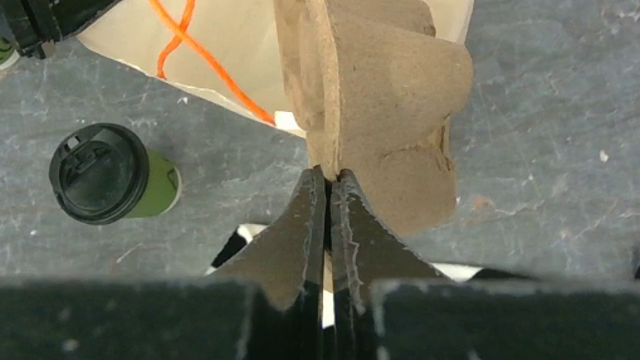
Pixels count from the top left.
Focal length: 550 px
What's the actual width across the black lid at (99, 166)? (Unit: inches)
3.3 inches

